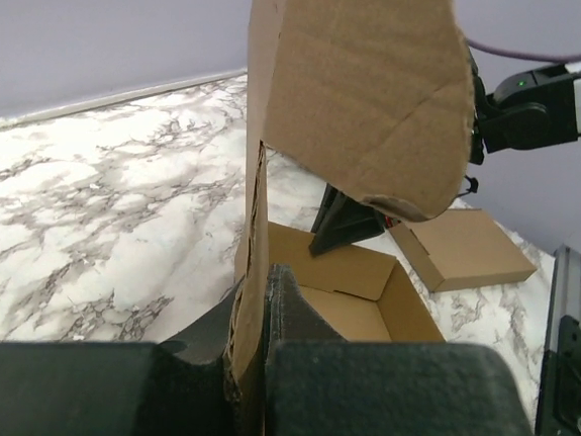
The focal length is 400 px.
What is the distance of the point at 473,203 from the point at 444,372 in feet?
2.769

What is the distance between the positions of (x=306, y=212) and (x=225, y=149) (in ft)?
0.558

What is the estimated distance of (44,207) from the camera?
0.430 metres

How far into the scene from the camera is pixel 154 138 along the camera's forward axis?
58.8 cm

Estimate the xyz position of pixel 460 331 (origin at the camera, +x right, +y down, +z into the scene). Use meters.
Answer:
(0.214, 0.143, 0.496)

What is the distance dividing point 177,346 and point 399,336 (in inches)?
14.96

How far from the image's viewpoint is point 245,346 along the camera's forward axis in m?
0.077

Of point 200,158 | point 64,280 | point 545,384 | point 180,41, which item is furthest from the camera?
point 180,41

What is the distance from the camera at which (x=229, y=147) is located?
63.4 cm

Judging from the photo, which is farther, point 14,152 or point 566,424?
point 14,152

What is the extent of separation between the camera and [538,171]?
71.1 cm

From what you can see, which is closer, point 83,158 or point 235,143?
point 83,158

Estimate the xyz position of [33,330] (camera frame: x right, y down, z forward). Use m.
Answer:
(-0.220, 0.096, 0.332)

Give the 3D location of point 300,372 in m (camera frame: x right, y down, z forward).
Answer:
(0.001, 0.012, 0.032)

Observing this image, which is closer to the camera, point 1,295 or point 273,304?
point 273,304

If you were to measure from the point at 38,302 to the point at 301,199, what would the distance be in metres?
0.357

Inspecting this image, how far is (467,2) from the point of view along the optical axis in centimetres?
66.7

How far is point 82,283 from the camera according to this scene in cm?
37.9

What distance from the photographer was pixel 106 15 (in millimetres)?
565

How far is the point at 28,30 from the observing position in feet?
1.623

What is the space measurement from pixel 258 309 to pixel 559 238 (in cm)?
82.0

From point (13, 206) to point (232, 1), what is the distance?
1.818 feet

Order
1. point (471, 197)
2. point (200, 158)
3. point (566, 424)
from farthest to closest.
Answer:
point (471, 197)
point (200, 158)
point (566, 424)
